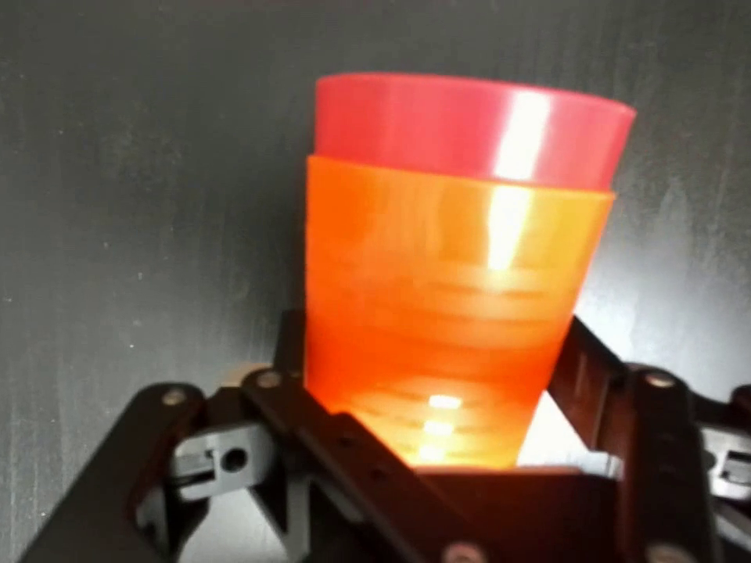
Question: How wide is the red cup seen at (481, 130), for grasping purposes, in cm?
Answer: My estimate is 2 centimeters.

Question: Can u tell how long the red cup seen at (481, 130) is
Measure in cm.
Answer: It measures roughly 7 centimeters.

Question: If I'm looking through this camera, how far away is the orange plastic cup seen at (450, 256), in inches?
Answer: I'd say 5 inches.

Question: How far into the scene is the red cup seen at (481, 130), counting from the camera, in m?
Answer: 0.11 meters or so.

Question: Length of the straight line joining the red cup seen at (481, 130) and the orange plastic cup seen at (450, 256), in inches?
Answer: Best guess: 1 inch.

